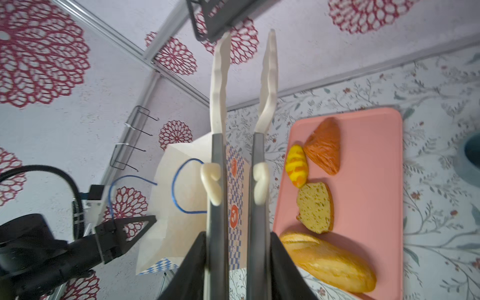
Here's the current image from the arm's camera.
Splitting the photo into two halves along a vertical line through the gripper, is the brown croissant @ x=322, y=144 missing from the right or left part?
left

Is the claim 'the brown croissant is not on the left side of the photo' correct?
yes

